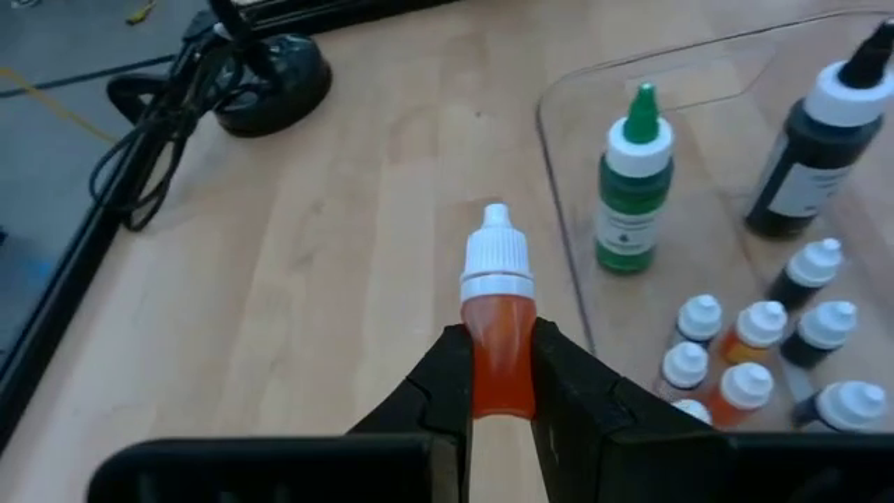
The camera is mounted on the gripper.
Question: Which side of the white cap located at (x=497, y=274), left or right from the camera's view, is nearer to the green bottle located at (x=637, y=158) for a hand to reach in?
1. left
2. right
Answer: 2.

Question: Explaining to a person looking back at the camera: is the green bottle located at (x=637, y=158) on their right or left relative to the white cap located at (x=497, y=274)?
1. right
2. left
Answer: 2.

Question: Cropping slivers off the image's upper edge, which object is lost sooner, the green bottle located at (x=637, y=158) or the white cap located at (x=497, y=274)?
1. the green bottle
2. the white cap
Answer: 1.

